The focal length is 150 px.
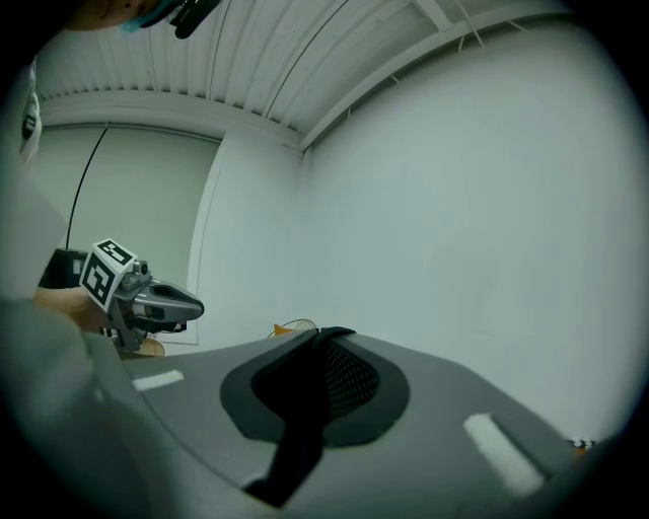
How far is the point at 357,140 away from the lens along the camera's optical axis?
133.2cm

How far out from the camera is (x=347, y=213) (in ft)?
4.472

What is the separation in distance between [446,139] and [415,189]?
40.5 centimetres

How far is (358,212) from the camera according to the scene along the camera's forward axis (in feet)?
4.134

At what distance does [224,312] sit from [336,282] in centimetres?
143.5

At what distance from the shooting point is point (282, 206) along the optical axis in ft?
6.635

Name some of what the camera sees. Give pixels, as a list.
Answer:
- black strap (299,435)

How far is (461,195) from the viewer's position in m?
0.636

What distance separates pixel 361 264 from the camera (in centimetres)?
116.7

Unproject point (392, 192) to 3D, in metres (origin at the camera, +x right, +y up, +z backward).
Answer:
(0.493, 0.477, -1.008)

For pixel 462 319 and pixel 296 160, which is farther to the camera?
pixel 296 160

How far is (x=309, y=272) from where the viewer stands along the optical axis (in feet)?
5.453

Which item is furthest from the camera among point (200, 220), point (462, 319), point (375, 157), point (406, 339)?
point (200, 220)

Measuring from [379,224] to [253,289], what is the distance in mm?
1649

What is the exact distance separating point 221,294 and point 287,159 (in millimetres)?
2071

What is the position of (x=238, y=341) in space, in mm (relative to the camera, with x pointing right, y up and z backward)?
(-1120, -1086, -1706)

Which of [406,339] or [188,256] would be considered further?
[188,256]

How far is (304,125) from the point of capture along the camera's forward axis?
72.30 inches
